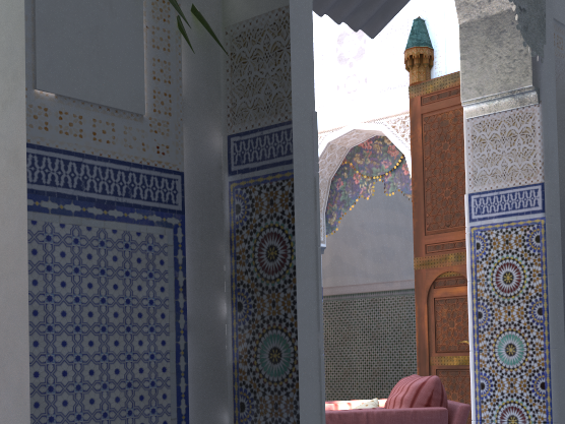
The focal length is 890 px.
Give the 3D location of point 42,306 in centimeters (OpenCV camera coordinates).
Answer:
(-46, 18, 174)

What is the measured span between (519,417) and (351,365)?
20.9ft

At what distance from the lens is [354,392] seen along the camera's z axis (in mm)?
8932

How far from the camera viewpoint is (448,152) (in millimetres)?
5618

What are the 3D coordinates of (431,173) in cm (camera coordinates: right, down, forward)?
(95, -25, 571)

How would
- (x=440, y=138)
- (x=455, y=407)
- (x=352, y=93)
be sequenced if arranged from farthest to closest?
(x=352, y=93) → (x=440, y=138) → (x=455, y=407)

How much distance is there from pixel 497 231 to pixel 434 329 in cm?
283

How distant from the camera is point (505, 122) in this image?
287 centimetres

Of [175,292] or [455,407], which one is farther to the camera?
[455,407]

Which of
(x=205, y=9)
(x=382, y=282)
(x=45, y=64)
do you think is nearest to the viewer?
(x=45, y=64)

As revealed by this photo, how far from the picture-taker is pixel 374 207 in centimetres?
901

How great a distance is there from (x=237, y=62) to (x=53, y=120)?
51cm

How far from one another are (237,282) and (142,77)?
1.62ft

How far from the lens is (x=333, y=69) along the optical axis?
6491mm

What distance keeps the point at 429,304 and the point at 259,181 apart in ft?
12.3

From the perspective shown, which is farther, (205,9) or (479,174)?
(479,174)

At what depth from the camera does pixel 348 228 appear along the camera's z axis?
9.22 meters

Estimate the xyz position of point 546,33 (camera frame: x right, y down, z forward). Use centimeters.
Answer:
(84, -57, 284)

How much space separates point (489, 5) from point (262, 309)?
144cm

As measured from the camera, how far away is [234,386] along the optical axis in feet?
6.76

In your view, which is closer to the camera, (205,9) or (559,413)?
(205,9)

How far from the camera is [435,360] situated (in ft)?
18.2

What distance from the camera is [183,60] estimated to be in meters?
2.11
